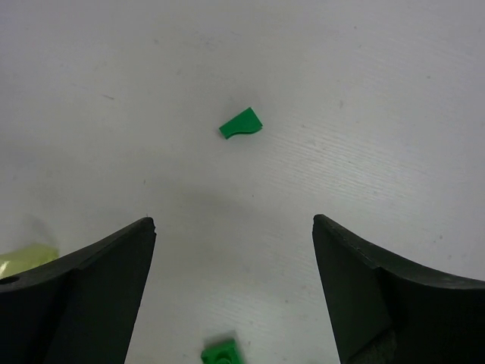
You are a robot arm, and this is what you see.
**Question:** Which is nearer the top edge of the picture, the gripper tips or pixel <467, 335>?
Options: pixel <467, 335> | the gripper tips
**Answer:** the gripper tips

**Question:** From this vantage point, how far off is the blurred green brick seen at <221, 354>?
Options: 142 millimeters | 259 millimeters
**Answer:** 259 millimeters

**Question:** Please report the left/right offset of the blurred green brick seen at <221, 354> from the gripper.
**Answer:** Left: 14 millimeters.

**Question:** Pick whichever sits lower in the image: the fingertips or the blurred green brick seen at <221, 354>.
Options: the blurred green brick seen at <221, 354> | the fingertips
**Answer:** the blurred green brick seen at <221, 354>

